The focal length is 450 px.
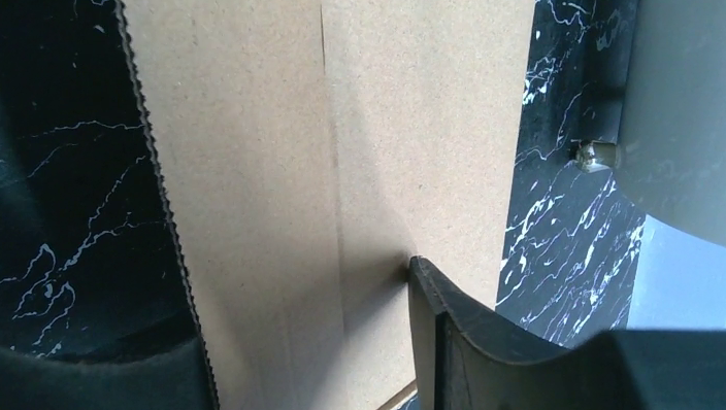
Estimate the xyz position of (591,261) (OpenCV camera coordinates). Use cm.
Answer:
(23.6, 5.8, 45.8)

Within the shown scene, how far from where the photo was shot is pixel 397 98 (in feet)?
0.403

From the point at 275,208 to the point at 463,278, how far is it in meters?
0.103

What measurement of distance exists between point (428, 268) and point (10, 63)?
11.6cm

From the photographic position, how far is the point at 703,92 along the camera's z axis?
0.808 feet

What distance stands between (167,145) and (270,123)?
0.023m

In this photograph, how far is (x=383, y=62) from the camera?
11.6 centimetres

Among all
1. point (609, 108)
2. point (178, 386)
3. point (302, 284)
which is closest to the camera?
point (178, 386)

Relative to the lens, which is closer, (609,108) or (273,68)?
(273,68)

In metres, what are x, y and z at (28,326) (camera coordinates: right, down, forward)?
(-0.092, 0.033, 0.122)

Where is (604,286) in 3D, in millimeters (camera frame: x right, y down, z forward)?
(286, 97, 523)

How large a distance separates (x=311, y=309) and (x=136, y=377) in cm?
6.9

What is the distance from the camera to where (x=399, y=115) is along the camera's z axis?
12.6cm

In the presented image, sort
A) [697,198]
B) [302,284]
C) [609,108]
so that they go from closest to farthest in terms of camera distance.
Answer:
[302,284] < [697,198] < [609,108]

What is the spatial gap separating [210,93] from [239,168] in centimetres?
1.6

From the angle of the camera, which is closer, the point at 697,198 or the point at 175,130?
the point at 175,130

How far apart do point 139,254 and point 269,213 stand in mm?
63

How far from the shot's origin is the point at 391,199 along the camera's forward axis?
13.2 centimetres

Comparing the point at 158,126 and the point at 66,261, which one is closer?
the point at 158,126

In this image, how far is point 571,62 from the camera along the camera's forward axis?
30.5 cm

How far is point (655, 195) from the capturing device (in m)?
0.296

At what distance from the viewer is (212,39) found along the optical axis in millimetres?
81

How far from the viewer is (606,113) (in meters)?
0.375
